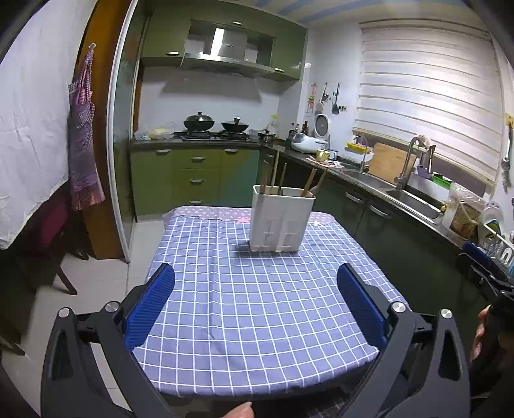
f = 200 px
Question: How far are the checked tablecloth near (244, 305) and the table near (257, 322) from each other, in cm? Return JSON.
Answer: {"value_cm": 4.3}

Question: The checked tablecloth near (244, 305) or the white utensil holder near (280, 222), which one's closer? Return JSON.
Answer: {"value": "checked tablecloth"}

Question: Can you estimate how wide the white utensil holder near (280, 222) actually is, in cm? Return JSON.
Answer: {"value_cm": 14.3}

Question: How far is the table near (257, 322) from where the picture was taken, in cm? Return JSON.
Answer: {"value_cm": 31.2}

